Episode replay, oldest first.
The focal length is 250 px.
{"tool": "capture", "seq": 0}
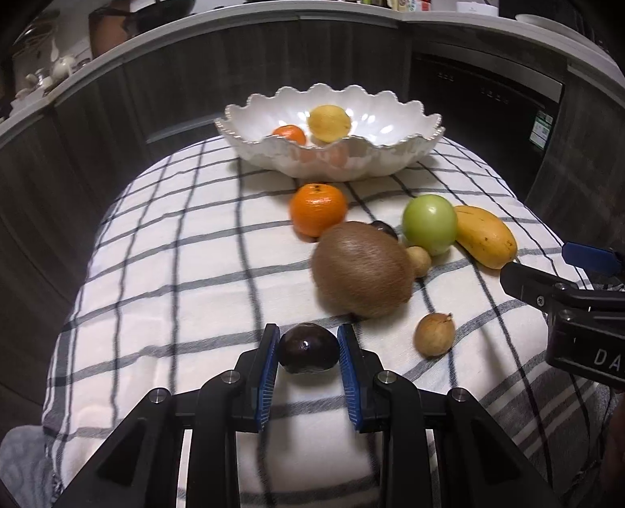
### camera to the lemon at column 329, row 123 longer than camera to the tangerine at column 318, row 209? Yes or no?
Yes

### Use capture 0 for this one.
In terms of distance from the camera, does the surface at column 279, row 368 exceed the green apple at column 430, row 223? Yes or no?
No

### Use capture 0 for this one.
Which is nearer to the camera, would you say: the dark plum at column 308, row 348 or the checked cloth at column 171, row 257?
dark plum

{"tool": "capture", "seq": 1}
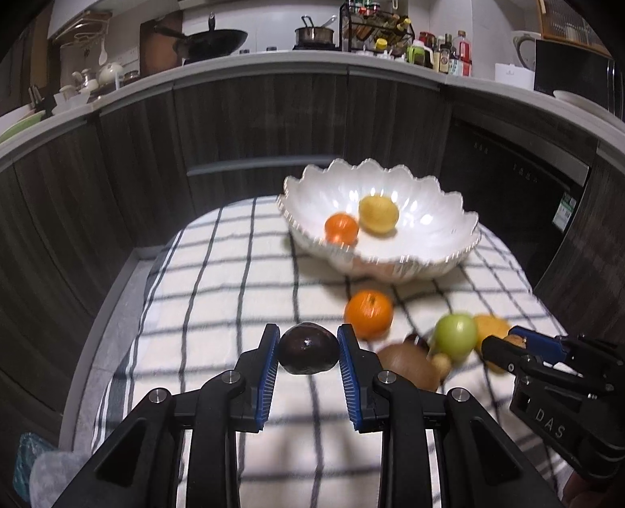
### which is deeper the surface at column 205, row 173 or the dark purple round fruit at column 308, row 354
surface at column 205, row 173

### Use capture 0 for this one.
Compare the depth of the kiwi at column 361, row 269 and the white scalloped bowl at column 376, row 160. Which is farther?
white scalloped bowl

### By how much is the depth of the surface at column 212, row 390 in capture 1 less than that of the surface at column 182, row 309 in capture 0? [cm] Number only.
9.7

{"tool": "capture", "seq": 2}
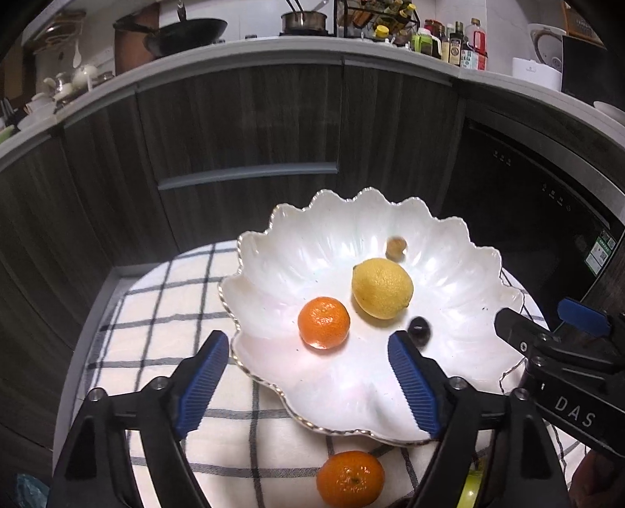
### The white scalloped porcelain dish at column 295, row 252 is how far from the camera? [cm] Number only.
27.8

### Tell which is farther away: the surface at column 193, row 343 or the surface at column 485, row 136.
surface at column 485, row 136

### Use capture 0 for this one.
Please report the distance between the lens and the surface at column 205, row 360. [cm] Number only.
13.4

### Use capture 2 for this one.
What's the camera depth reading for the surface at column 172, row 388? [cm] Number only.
6.5

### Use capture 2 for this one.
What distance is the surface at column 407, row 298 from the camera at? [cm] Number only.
21.4

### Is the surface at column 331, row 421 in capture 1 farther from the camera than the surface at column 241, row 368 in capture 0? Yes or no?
Yes

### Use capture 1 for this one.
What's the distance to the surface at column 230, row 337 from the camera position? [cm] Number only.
22.8

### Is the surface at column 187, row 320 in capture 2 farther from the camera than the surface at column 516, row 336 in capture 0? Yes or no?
Yes

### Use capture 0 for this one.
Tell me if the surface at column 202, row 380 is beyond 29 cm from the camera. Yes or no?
No

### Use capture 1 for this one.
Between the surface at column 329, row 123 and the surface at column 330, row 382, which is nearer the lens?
surface at column 330, row 382

